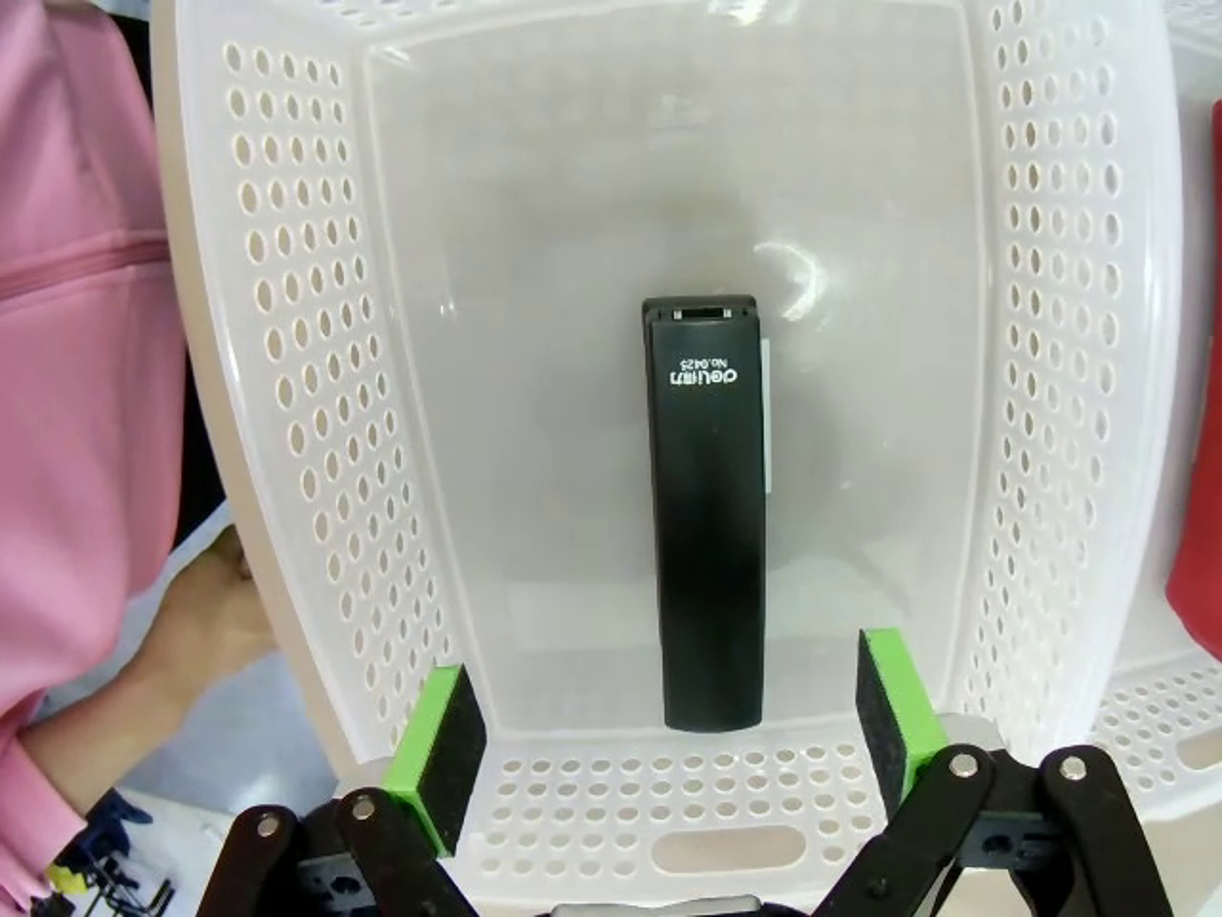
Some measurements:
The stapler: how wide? About 28 mm.
